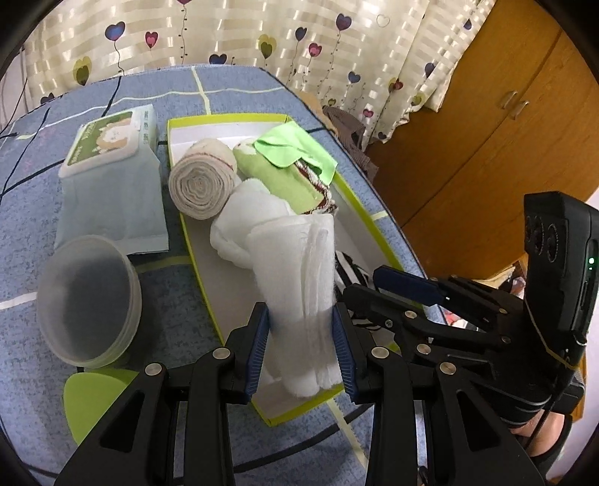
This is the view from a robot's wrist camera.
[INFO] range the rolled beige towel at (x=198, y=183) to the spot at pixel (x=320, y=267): 9.3 centimeters
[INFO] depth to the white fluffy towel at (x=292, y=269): 11.4 centimeters
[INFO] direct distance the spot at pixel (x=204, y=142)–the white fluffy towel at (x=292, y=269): 12.4 centimeters
